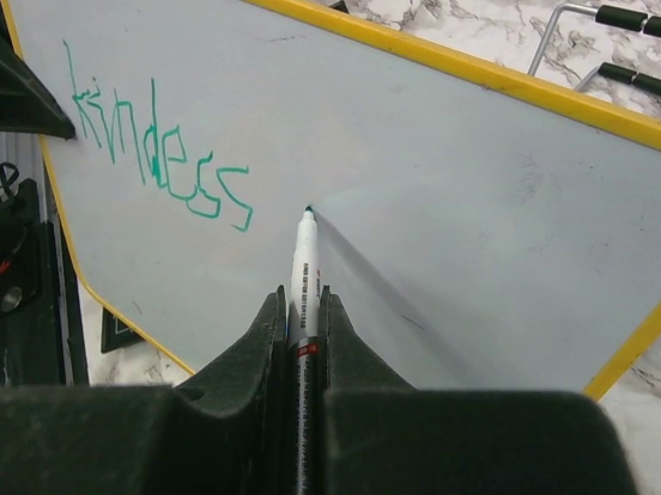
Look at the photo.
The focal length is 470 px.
The camera is separated from the spot at pixel x=28, y=260 by 55cm.
The spot at pixel x=575, y=38 is at a depth of 41cm.
The vector from the spot at pixel x=121, y=288 to the spot at pixel x=343, y=114 has a length of 25cm.
Out of the spot at pixel x=475, y=257 and the spot at pixel x=66, y=214, the one further from the camera is the spot at pixel x=66, y=214.
